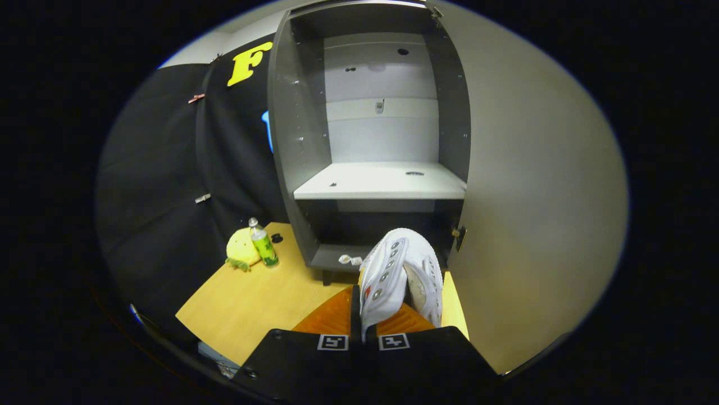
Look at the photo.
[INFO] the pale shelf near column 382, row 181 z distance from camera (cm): 36.7
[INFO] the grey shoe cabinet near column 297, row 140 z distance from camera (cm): 33.7
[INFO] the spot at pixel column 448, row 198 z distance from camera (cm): 30.5
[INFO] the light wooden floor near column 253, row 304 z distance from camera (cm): 38.6
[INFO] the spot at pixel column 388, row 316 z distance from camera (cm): 9.4
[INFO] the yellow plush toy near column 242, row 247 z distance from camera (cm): 50.6
